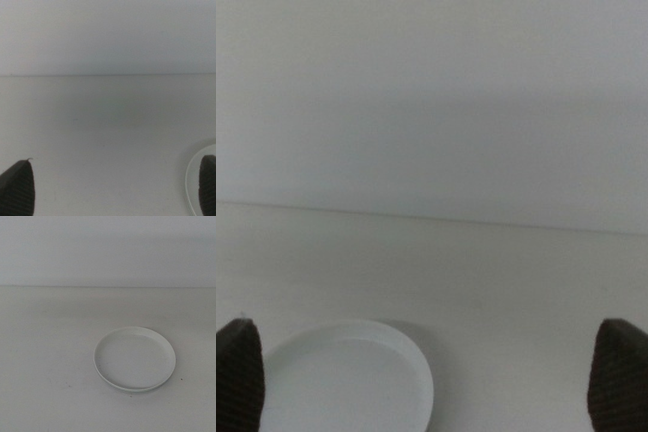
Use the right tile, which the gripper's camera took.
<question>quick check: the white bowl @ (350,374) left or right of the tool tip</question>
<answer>left</answer>
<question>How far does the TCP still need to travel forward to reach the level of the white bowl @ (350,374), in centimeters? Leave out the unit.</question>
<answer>33.2</answer>
